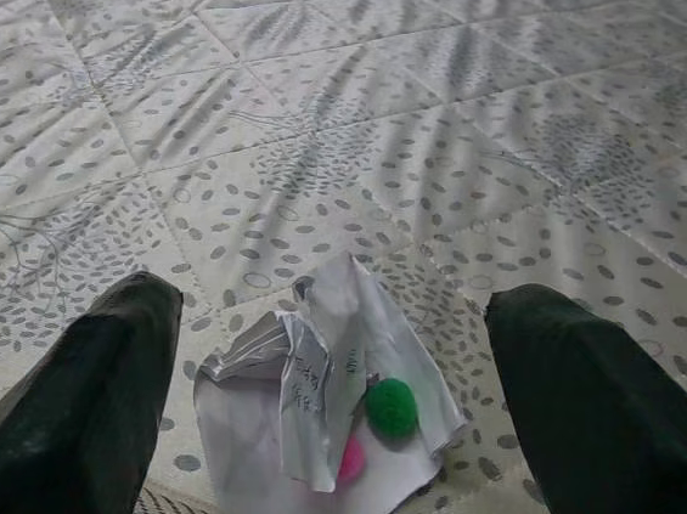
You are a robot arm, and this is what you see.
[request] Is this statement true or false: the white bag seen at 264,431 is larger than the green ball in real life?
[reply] true
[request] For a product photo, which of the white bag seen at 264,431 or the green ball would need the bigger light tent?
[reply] the white bag
